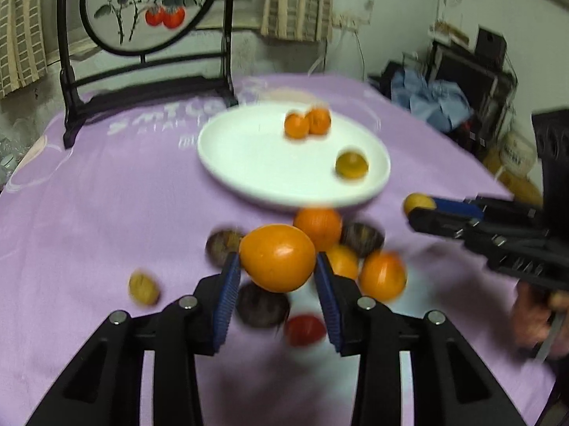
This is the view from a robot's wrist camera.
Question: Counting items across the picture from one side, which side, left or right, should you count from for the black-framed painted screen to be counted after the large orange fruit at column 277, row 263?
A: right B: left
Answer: A

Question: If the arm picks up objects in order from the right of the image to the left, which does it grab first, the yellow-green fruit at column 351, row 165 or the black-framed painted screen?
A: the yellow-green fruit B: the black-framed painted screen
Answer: A

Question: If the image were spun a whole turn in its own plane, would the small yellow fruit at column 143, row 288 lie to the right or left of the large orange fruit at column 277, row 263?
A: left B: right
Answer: A

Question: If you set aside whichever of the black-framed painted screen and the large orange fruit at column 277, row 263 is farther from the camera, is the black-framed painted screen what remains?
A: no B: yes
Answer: A

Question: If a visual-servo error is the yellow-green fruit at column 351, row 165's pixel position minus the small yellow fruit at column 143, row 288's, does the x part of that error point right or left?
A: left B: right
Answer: B

